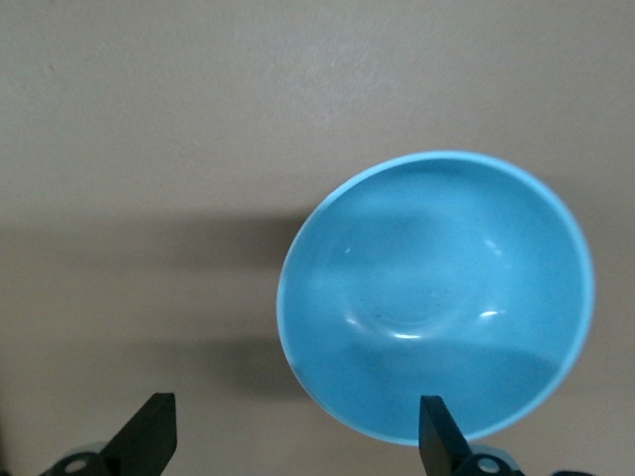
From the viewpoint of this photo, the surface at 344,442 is 24.9 centimetres away.
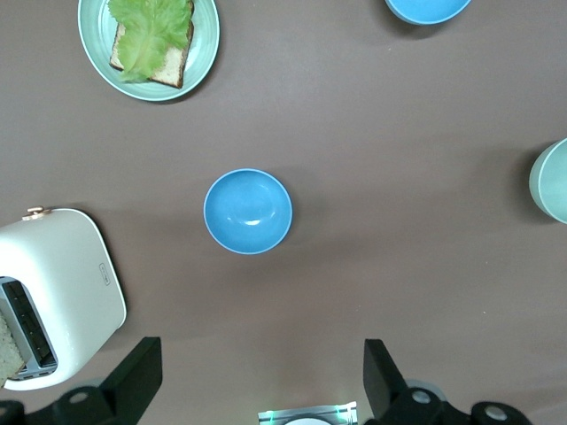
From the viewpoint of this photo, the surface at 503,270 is 60.4 centimetres away.
